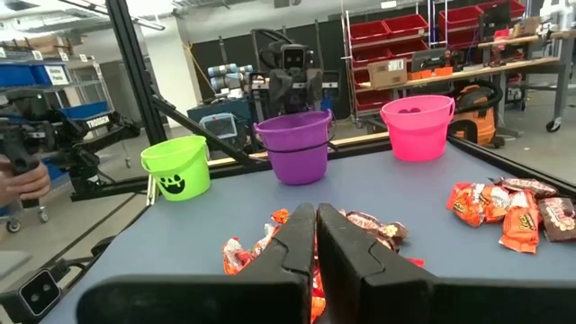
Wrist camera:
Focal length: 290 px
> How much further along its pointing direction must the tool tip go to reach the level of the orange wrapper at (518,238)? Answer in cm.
Roughly 19 centimetres
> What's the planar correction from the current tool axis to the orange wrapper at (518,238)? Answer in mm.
Right by 259 millimetres and down by 146 millimetres
